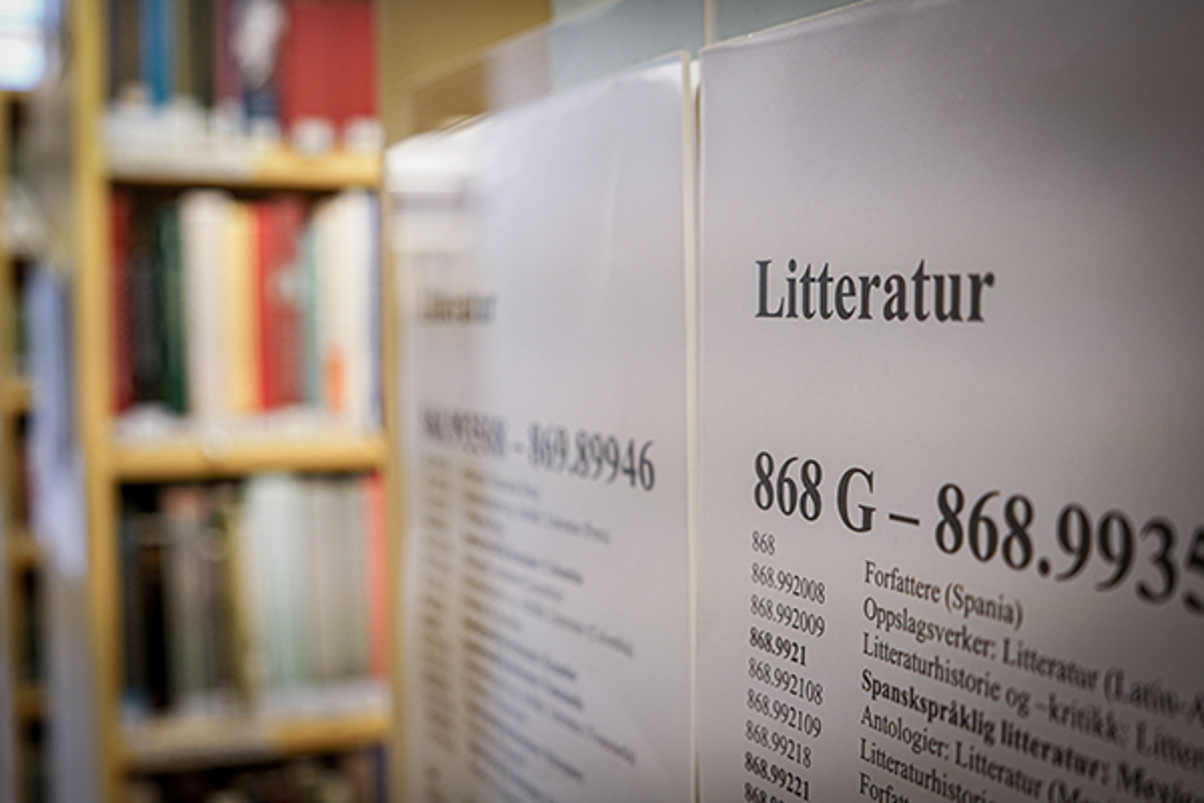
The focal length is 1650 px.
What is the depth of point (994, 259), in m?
0.847
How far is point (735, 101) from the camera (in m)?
0.916
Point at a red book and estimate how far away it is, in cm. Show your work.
Pixel: (121, 300)
Opposite edges: (119, 193), (123, 410)
Size in the image = √((123 − 119)² + (410 − 193)²) = 217 px
Real size ≈ 22.7 cm
Distance = focal length × real size ÷ size in the image = 1650 × 22.7 ÷ 217 = 172.6 cm
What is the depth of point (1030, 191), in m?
0.841
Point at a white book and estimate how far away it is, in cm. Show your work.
Pixel: (205, 302)
Opposite edges: (203, 191), (207, 420)
Size in the image = √((207 − 203)² + (420 − 191)²) = 229 px
Real size ≈ 24.4 cm
Distance = focal length × real size ÷ size in the image = 1650 × 24.4 ÷ 229 = 175.8 cm
